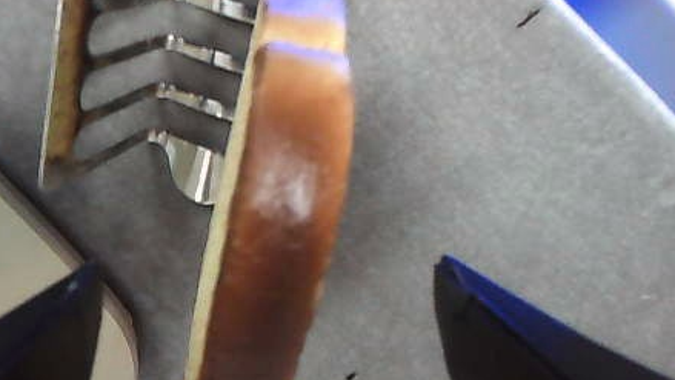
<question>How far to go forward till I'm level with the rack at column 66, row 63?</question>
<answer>0.095 metres from the fingertips.</answer>
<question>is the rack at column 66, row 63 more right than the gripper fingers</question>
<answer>no</answer>
